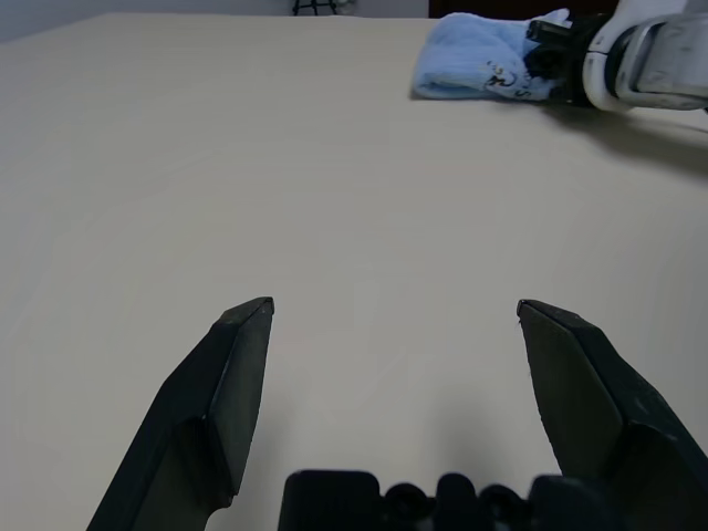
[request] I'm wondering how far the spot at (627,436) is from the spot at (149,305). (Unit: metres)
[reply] 0.226 m.
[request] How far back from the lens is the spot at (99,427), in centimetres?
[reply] 18.2 cm.
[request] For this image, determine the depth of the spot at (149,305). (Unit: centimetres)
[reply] 23.5 cm.
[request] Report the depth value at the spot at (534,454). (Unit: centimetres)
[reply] 16.4 cm.
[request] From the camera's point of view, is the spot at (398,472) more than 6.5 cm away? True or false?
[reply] True.
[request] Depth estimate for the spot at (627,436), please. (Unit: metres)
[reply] 0.073 m.
